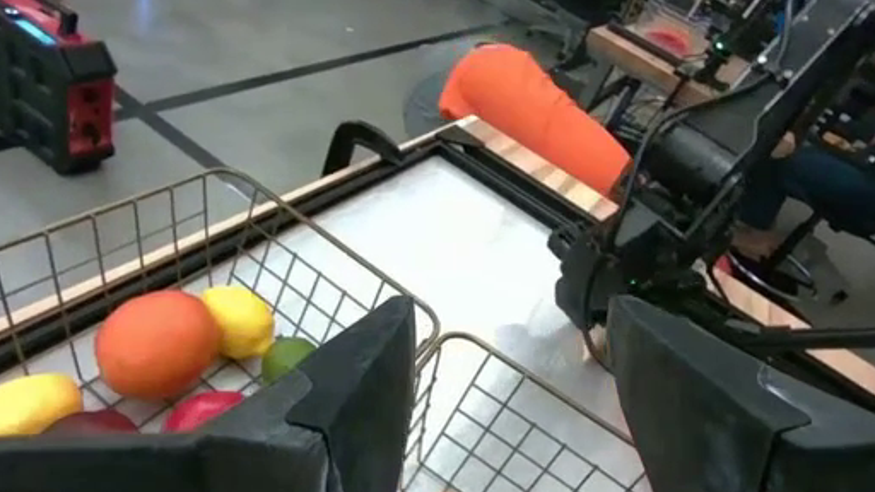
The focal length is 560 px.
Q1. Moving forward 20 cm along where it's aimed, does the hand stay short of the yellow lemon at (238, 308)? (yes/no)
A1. yes

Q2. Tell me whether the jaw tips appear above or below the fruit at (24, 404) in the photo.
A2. above

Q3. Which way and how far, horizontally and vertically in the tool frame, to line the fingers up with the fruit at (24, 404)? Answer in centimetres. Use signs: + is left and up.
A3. (+26.8, -15.2)

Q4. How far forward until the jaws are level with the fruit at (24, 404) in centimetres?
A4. 17.0

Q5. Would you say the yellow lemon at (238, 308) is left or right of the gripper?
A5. left

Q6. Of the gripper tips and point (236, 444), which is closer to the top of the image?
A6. the gripper tips

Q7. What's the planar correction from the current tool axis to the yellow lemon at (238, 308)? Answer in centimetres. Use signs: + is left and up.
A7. (+18.9, -15.4)

